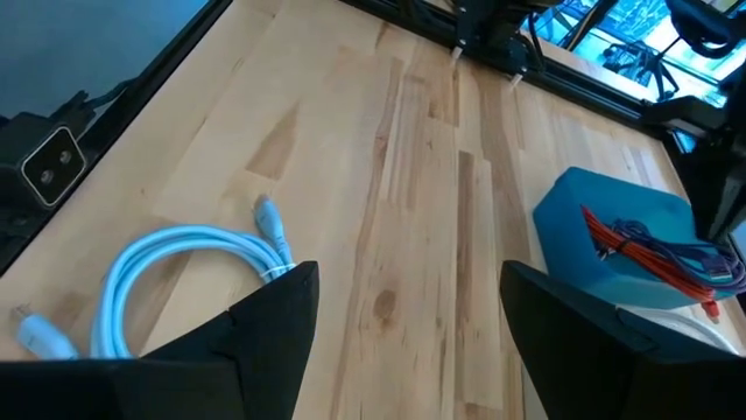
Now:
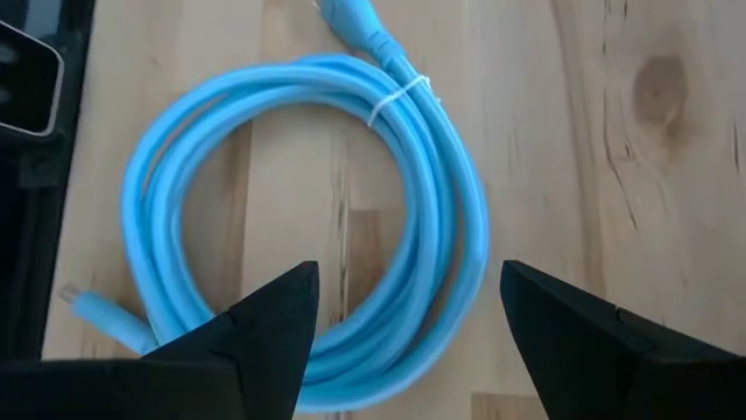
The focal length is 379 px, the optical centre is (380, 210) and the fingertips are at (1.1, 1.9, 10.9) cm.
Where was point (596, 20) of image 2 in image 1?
[369, 267]
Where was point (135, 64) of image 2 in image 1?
[128, 187]
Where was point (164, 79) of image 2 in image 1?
[147, 205]
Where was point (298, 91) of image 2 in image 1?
[231, 246]
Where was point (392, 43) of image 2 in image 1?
[285, 244]
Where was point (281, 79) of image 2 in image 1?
[227, 239]
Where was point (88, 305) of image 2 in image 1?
[40, 324]
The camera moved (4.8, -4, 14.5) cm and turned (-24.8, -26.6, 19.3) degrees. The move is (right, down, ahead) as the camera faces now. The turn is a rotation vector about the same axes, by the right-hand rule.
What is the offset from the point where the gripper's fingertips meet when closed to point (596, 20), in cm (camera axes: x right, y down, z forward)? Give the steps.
In image 1: (369, 267)
Lens distortion: too large to triangulate
Depth by eye ≈ 13.6 cm
Right of the camera = (x − centre x) × depth / focal length = (596 − 380) × 13.6 / 379 = 7.8 cm
Down from the camera = (y − centre y) × depth / focal length = (20 − 210) × 13.6 / 379 = -6.8 cm
From the fingertips = (right, down, depth) − fingertips = (7.8, -6.8, 13.6) − (1.1, 1.9, 10.9) = (6.7, -8.7, 2.7) cm
Between the fingers? no
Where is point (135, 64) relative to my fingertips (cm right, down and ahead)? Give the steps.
In image 1: (128, 187)
Lens distortion: small
With the camera's turn undone = (128, 187) rotated by (24.8, 26.6, -19.3) degrees = (302, 80)
Parallax in x = 302 − 135 = 167 px
Pixels from centre = 302 − 380 = -78 px
Depth = (focal length × move right − pixels from centre × move ahead) / parallax = (379 × 4.8 − (-78) × 14.5) / 167 = (1819.2 − (-1131)) / 167 = 2950.2 / 167 = 17.7 cm
Right of the camera ≈ -11.6 cm
Down from the camera ≈ -6.9 cm
From the fingertips = (right, down, depth) − fingertips = (-11.6, -6.9, 17.7) − (1.1, 1.9, 10.9) = (-12.7, -8.8, 6.8) cm
Between the fingers? no
